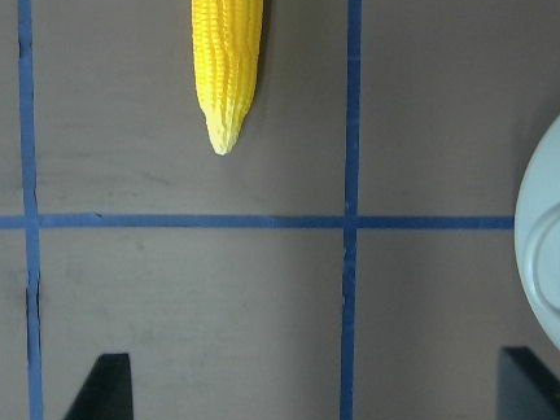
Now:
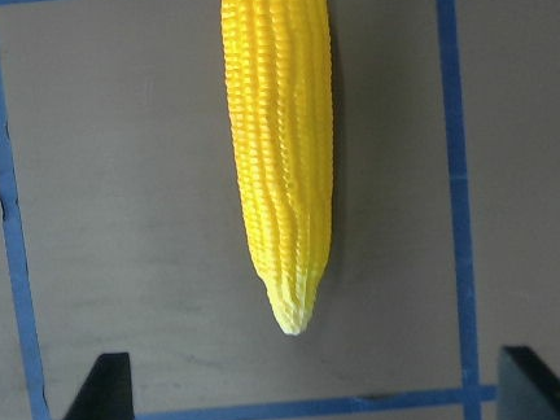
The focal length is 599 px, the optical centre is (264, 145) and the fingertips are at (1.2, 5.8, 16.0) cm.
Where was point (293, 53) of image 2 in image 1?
out of view
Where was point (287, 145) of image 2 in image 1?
[227, 7]
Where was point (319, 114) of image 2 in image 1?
out of view
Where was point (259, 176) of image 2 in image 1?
[206, 28]
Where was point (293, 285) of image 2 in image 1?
[224, 112]
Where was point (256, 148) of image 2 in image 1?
[206, 7]
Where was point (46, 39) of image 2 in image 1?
out of view
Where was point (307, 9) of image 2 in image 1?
out of view
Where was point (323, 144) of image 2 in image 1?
[253, 11]
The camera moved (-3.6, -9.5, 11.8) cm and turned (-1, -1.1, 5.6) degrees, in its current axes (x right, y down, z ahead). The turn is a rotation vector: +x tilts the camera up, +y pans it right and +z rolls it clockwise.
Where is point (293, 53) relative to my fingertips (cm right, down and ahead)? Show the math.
Same point in image 1: out of view, so can't triangulate
Depth: about 26.8 cm
Right of the camera = (x - centre x) * depth / focal length = (293 - 264) * 26.8 / 599 = 1.3 cm
Down from the camera = (y - centre y) * depth / focal length = (53 - 145) * 26.8 / 599 = -4.1 cm
From the fingertips = (right, down, depth) - fingertips = (1.3, -4.1, 26.8) - (1.2, 5.8, 16.0) = (0.1, -9.9, 10.8) cm
If I closed now, would that point be between the fingertips? no
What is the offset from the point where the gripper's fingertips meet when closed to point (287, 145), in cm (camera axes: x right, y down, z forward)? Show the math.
Same point in image 1: (227, 7)
Lens distortion: small
Without the rotation = (227, 7) rotated by (1, 1.1, -5.6) degrees = (225, 0)
Disparity in y = 0 - 145 = -145 px
Pixels from centre = 0 - 145 = -145 px
Depth = (focal length * move down - pixels from centre * move ahead) / disparity = (599 * (-9.5) - (-145) * 11.8) / (-145) = (-5690.5 - (-1711)) / (-145) = -3979.5 / (-145) = 27.4 cm
Right of the camera = (x - centre x) * depth / focal length = (287 - 264) * 27.4 / 599 = 1.1 cm
Down from the camera = (y - centre y) * depth / focal length = (145 - 145) * 27.4 / 599 = 0.0 cm
From the fingertips = (right, down, depth) - fingertips = (1.1, 0.0, 27.4) - (1.2, 5.8, 16.0) = (-0.1, -5.8, 11.4) cm
If I closed now, would that point be between the fingertips? no
